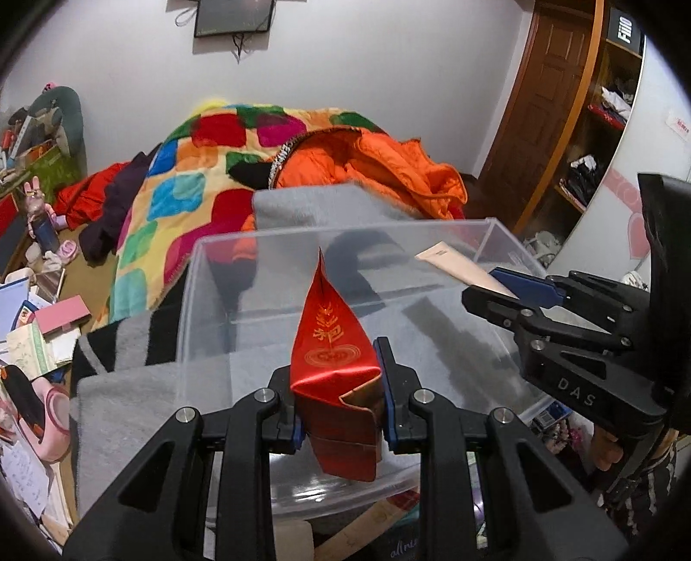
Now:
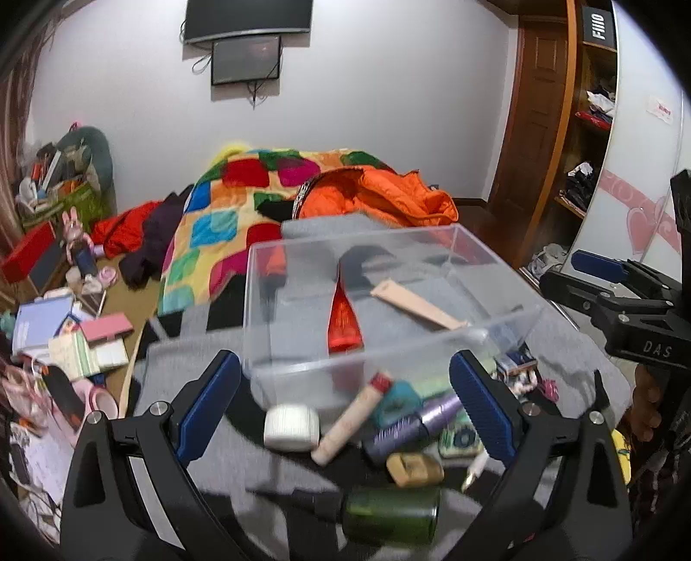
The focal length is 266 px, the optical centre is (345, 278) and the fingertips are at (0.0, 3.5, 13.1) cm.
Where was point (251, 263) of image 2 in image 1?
[195, 269]
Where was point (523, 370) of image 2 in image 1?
[556, 424]
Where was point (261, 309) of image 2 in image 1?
[216, 329]
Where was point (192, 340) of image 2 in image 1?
[128, 378]
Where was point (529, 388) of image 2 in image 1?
[562, 446]
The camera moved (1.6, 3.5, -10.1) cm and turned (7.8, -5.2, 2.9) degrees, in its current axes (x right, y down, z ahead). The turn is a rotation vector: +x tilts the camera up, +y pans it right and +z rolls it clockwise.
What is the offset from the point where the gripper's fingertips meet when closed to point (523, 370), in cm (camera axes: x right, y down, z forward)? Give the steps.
Same point in image 1: (556, 424)
Lens distortion: too large to triangulate
Depth: about 20.9 cm
Right of the camera: about 17.7 cm
Down from the camera: about 9.1 cm
From the fingertips = (right, down, depth) - fingertips = (17.7, 9.1, 20.9) - (0.0, 3.5, 13.1) = (17.7, 5.6, 7.8) cm
If I closed now, would that point be between the fingertips? no
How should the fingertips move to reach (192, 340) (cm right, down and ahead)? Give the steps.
Same point in image 1: (128, 378)
Lens distortion: too large to triangulate
Depth: about 23.7 cm
Right of the camera: about -15.9 cm
Down from the camera: about 6.4 cm
From the fingertips = (right, down, depth) - fingertips = (-15.9, 6.4, 23.7) - (0.0, 3.5, 13.1) = (-15.9, 2.9, 10.6) cm
If I closed now, would that point be between the fingertips? no
